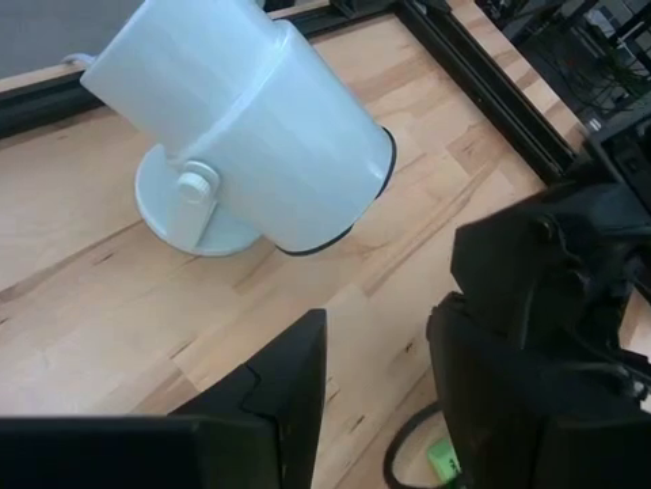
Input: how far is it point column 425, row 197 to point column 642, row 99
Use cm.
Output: The estimated distance from point column 642, row 99 to point column 425, row 197 is 262 cm.
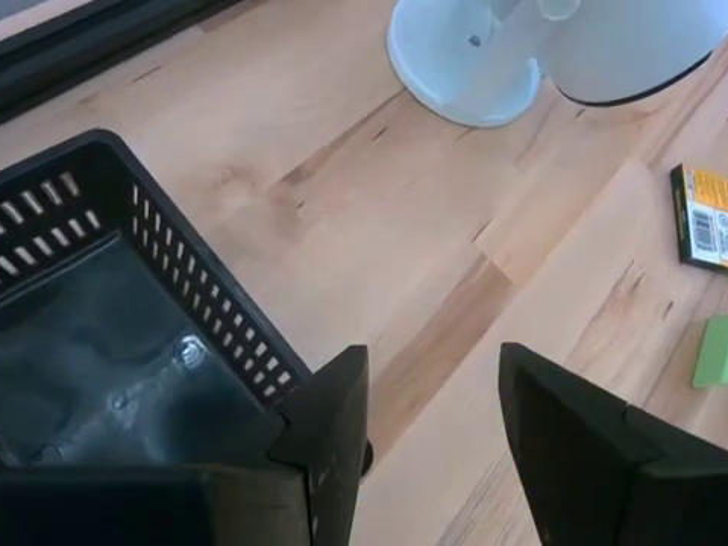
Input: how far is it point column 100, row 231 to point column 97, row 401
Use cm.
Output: The estimated distance from point column 97, row 401 to point column 100, row 231 is 7 cm.
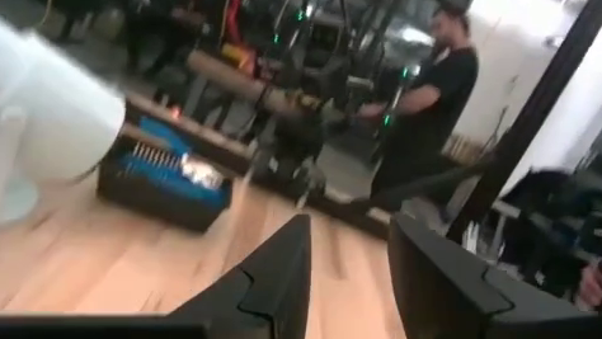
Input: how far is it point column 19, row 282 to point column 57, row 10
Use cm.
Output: The estimated distance from point column 57, row 10 to point column 19, row 282 is 384 cm.
